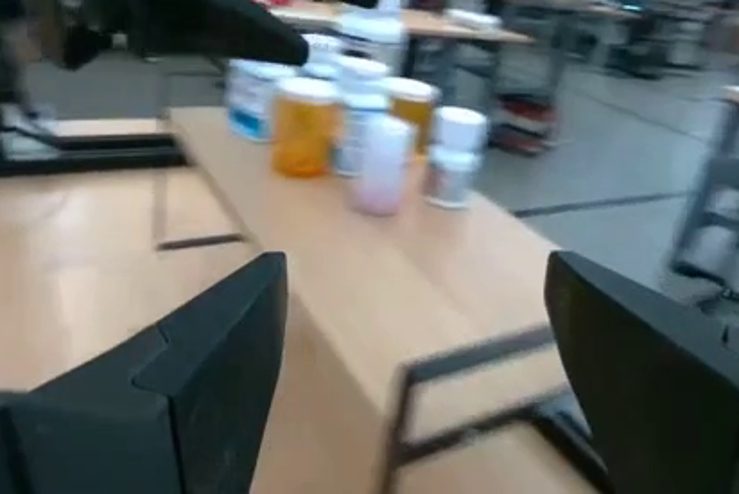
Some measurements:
Input: Identify whether the white cap located at x=461, y=124 is left or right of the gripper in the image. Answer in a sentence.
Output: The white cap located at x=461, y=124 is positioned to the gripper's right.
Input: Depth reading at the white cap located at x=461, y=124 (cm)? No need to be exact. Answer in a sentence.
Output: Looking through the camera, the white cap located at x=461, y=124 is about 40 cm away.
Input: Would you say the bottle located at x=390, y=133 is less than 10 cm from the gripper's fingertips? Reply YES or NO.
Output: NO
